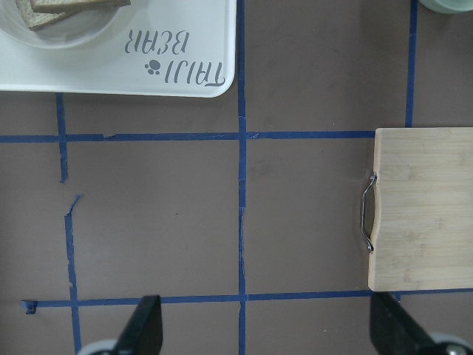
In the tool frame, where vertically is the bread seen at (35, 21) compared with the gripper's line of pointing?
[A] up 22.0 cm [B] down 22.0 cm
A
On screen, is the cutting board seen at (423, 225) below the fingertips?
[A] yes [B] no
B
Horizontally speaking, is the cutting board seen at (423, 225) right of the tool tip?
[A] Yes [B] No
A
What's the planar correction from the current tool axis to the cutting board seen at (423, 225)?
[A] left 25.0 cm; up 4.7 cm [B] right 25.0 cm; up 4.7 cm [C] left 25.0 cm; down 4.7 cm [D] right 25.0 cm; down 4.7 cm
D
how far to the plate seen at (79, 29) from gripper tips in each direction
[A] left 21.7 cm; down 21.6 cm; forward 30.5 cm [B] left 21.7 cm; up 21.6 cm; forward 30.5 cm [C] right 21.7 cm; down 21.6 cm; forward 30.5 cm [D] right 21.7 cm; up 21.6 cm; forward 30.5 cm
B
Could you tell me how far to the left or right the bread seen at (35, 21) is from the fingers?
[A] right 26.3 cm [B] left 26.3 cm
B
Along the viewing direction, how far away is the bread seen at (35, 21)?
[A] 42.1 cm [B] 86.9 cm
A
